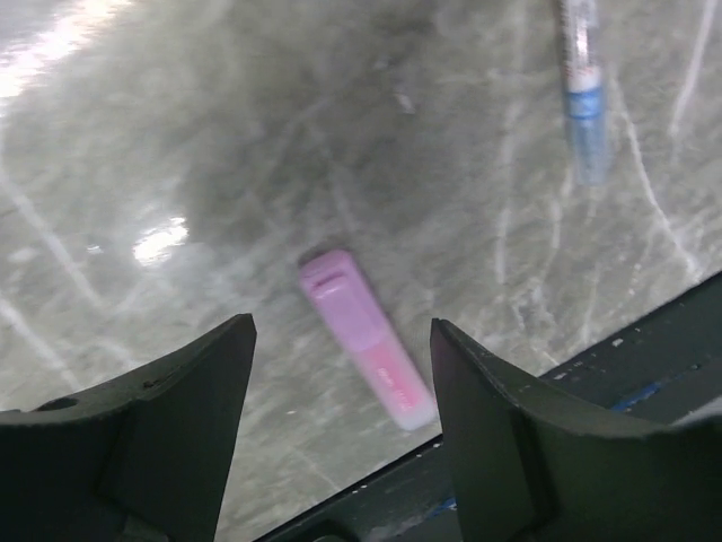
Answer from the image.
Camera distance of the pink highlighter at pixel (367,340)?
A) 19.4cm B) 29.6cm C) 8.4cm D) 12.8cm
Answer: A
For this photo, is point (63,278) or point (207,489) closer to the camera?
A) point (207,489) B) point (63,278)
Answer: A
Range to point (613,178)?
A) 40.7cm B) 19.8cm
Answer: B
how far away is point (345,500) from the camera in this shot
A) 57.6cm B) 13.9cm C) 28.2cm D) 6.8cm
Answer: C
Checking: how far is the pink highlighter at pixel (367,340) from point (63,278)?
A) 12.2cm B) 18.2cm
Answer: A
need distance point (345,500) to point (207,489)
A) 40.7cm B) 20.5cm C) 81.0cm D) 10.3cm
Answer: B
